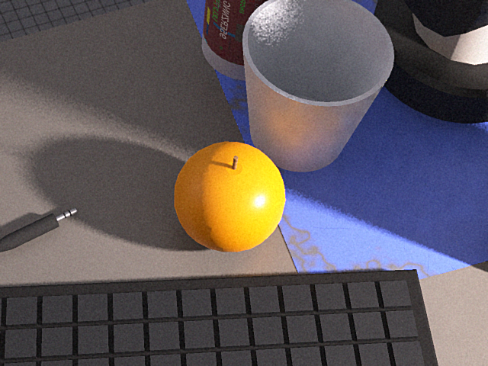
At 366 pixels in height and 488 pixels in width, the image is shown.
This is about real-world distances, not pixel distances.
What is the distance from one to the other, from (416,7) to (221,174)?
0.17 m

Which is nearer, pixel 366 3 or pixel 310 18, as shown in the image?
pixel 310 18

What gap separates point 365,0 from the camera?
2.260 ft

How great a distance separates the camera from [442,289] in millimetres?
561

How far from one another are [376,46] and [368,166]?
0.272ft

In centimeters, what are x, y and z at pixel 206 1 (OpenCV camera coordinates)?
(-2.5, -11.8, 61.0)

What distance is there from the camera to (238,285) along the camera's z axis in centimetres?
53.3

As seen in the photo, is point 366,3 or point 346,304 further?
point 366,3

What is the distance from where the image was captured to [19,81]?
61.6 cm

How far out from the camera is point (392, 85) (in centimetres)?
63.1

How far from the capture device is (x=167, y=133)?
0.60m

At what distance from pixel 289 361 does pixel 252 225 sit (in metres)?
0.08

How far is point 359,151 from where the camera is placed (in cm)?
61.2

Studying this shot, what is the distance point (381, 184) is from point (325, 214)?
1.77 inches

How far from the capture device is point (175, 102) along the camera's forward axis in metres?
0.62

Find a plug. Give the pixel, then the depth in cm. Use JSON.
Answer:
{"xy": [33, 230], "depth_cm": 54.6}

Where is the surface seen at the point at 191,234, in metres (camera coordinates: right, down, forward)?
(-0.030, 0.029, 0.535)

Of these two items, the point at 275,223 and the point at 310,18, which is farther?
the point at 310,18
